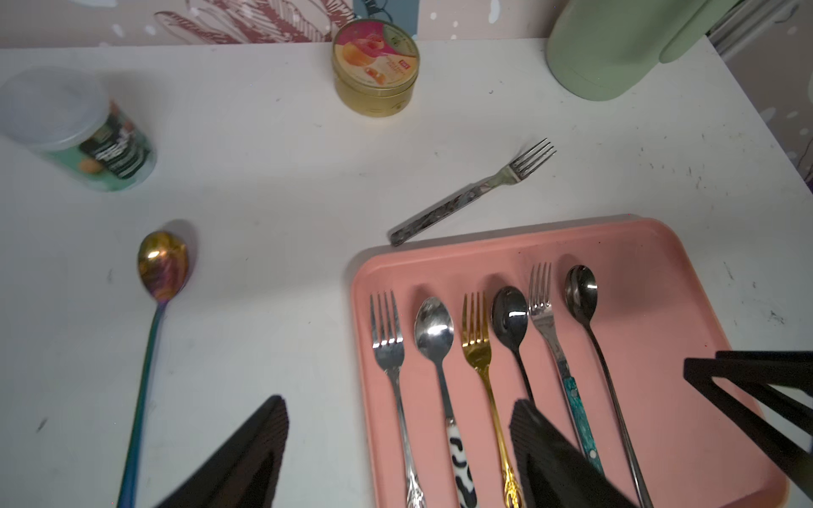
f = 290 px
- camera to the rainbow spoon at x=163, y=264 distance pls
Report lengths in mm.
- roughly 237 mm
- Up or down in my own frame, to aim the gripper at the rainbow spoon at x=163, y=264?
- down
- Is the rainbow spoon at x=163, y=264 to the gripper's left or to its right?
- left
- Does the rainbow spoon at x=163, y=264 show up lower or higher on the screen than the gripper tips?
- higher
